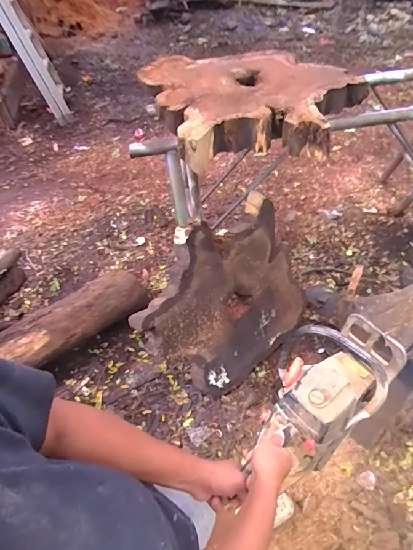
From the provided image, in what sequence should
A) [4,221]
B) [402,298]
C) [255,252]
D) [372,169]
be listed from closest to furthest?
1. [402,298]
2. [255,252]
3. [4,221]
4. [372,169]

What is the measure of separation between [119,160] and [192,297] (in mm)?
1680

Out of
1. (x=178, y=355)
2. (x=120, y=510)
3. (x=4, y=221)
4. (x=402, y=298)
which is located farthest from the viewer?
(x=4, y=221)

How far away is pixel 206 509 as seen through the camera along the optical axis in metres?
0.713

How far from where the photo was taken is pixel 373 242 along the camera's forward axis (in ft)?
6.370

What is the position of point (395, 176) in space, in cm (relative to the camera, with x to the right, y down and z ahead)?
(123.6, -63.9, 228.0)

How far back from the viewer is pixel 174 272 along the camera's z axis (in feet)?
4.158

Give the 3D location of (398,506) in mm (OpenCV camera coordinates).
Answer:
(629, 759, 1085)

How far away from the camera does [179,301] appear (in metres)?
1.246

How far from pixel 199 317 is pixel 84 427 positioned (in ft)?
2.844

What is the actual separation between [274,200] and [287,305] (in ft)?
3.087

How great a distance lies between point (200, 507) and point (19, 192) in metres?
2.239

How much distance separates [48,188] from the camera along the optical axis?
2375 mm

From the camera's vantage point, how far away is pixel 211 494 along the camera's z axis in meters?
0.545

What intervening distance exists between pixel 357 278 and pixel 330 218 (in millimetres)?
465

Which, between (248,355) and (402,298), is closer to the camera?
(402,298)

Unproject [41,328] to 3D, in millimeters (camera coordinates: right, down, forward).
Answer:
(-629, 208, 1371)

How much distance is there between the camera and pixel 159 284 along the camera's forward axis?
6.100 ft

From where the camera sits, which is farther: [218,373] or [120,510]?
[218,373]

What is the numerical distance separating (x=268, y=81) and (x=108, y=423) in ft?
4.209

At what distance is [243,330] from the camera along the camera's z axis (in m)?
1.432

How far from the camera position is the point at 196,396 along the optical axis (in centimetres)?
144.7

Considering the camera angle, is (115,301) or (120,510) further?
(115,301)
